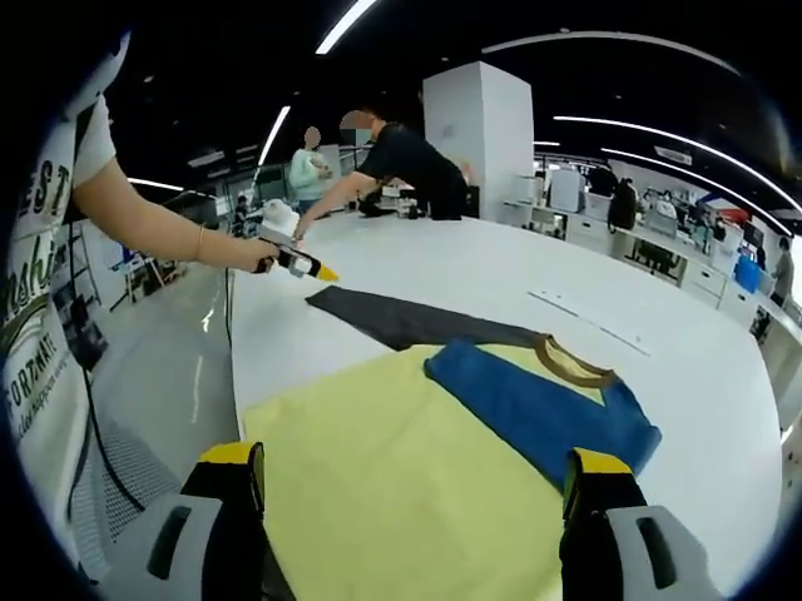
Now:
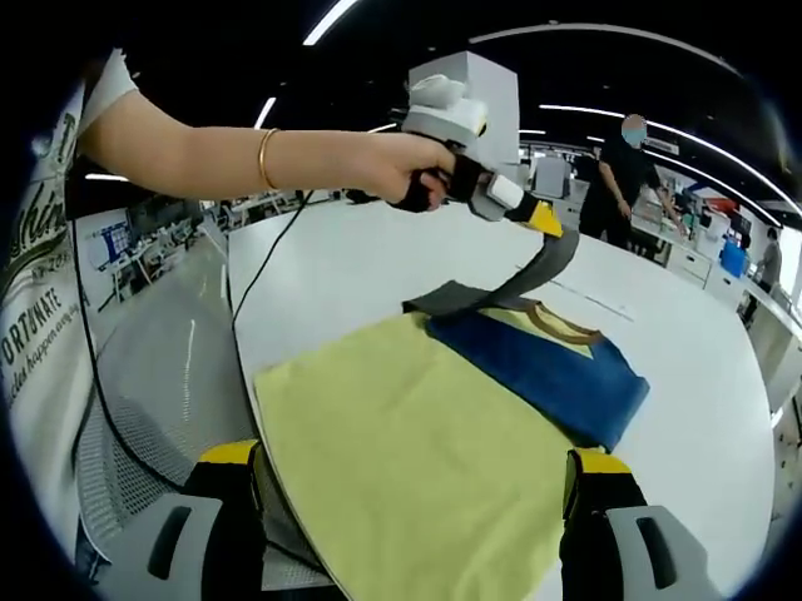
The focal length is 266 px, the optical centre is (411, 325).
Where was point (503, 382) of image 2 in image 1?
[501, 434]
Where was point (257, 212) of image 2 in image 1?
hidden
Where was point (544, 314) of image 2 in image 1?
[554, 351]
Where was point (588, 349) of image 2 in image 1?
[599, 394]
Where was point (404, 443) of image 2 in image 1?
[388, 498]
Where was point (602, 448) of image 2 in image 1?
hidden
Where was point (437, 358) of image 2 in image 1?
[432, 402]
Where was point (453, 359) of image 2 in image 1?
[449, 405]
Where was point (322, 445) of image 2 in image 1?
[306, 491]
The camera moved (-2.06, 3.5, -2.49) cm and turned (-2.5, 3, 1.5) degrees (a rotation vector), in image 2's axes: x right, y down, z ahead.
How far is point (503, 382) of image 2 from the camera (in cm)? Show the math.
In image 1: (501, 434)
Lens distortion: too large to triangulate
Depth: about 28.0 cm
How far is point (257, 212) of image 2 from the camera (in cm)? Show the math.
In image 1: hidden, so can't triangulate
Depth: about 438.5 cm
